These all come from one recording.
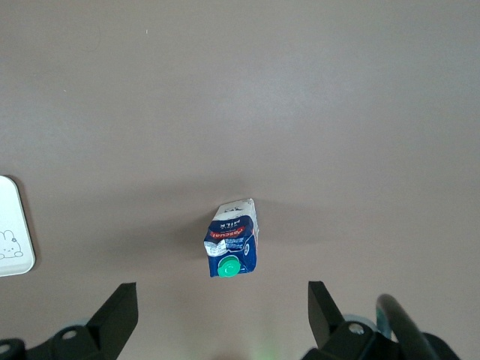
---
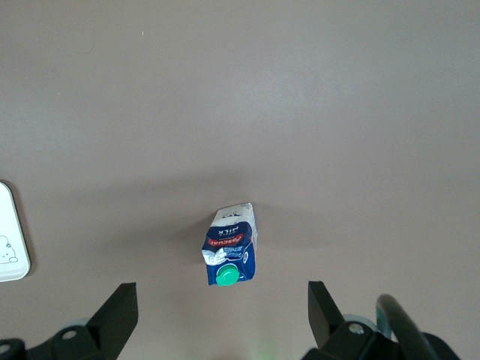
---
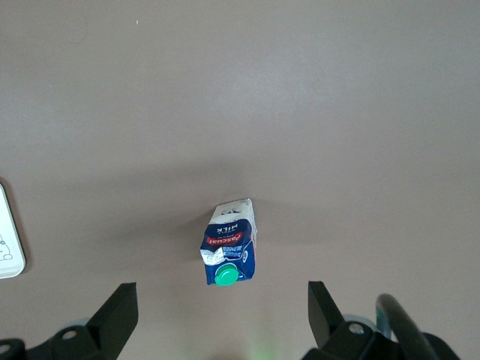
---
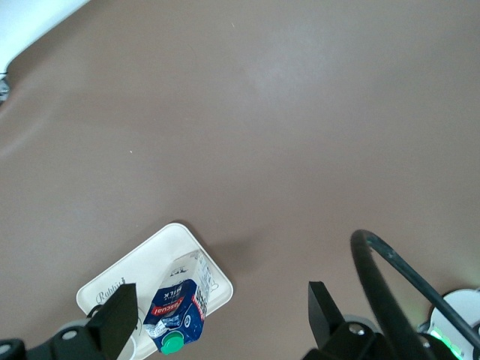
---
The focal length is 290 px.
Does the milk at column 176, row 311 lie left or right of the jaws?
It's left for the milk at column 176, row 311.
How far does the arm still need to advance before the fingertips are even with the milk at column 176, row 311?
Looks like 23.6 cm.
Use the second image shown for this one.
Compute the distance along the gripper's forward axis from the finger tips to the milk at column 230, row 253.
The milk at column 230, row 253 is 25.1 cm ahead.
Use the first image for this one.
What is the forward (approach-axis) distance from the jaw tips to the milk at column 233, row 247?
About 26.0 cm, forward only.
